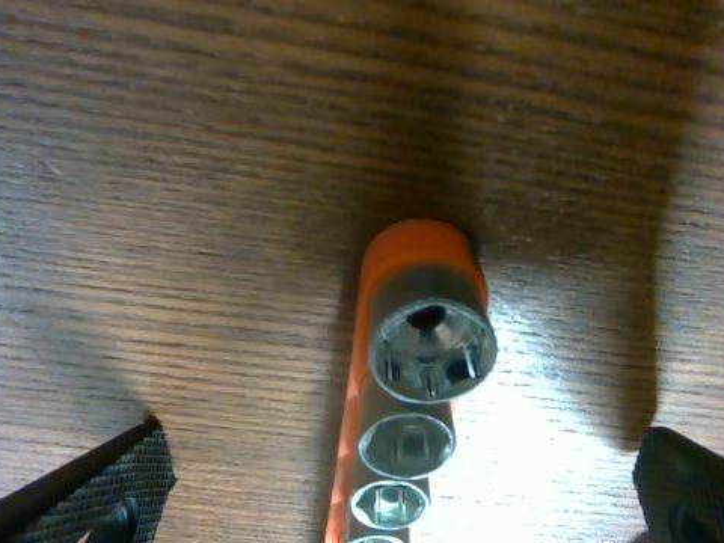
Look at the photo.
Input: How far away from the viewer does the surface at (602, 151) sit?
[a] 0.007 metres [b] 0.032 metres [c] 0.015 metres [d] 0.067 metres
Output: d
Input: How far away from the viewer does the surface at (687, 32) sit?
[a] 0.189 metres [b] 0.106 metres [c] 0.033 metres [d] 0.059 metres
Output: d
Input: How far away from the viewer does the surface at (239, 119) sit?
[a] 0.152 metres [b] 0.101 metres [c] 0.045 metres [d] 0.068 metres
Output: d
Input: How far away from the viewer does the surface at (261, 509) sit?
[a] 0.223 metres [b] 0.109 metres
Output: b
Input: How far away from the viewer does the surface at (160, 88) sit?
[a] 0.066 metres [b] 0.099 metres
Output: a
